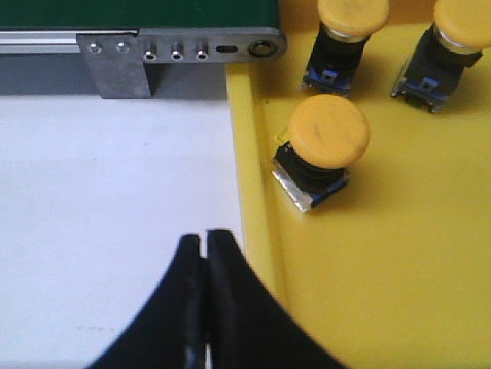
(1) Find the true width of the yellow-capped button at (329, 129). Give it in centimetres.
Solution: 3.7
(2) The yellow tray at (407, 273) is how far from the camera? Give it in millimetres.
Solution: 282
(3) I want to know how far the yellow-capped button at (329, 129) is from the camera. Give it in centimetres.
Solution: 23.7
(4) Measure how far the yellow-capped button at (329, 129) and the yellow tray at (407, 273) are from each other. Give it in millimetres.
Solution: 105
